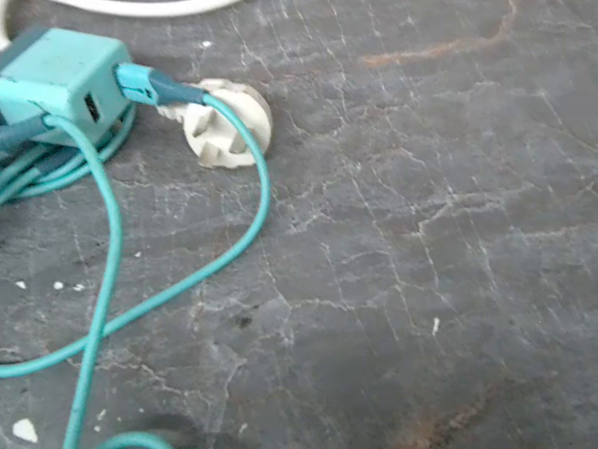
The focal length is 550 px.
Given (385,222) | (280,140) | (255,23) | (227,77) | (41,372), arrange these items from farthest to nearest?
(255,23) → (227,77) → (280,140) → (385,222) → (41,372)

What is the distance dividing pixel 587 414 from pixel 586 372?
1.3cm

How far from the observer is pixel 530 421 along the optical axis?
0.174 m

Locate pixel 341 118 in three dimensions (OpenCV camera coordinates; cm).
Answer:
(2.0, -4.6, 24.7)

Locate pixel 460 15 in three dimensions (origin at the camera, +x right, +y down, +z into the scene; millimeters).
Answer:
(89, -108, 284)

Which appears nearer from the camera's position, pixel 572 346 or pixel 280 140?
pixel 572 346

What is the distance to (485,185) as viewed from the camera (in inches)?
8.76

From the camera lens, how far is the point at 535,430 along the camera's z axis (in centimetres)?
17.3

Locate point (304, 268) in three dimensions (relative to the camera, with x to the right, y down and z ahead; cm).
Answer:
(0.3, 1.5, 20.8)

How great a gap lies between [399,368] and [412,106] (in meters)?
0.117

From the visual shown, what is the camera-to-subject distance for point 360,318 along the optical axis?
0.643 ft

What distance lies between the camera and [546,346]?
0.186m

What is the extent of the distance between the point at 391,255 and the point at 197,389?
80 millimetres

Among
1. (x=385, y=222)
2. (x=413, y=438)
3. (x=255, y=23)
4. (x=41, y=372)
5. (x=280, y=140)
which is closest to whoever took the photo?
(x=413, y=438)

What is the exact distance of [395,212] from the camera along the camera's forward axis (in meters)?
0.218

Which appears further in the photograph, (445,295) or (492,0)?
(492,0)

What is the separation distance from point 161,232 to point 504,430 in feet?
0.458

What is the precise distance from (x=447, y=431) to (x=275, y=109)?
14.7 cm

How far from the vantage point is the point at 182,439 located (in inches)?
7.09

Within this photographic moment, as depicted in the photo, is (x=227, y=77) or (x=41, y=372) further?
(x=227, y=77)

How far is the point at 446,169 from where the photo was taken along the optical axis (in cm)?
22.9

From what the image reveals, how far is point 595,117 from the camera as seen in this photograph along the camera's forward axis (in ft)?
0.786

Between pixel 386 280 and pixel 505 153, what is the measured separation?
0.265 feet
